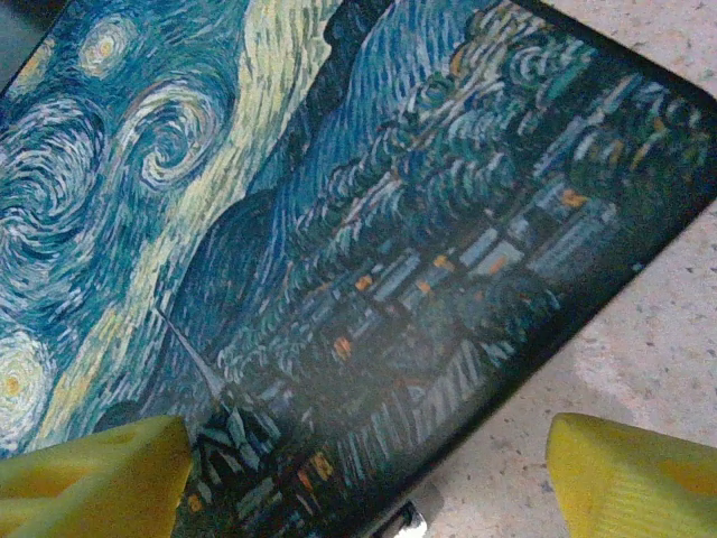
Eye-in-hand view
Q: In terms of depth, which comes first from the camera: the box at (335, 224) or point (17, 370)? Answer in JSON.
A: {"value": "box at (335, 224)"}
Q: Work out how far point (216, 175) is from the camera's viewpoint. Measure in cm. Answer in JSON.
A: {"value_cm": 10.6}
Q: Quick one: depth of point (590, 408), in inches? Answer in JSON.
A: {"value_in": 5.7}
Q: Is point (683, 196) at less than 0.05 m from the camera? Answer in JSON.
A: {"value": false}
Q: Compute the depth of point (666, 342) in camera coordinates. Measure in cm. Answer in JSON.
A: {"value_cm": 14.0}
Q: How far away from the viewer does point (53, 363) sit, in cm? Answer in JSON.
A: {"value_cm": 11.4}
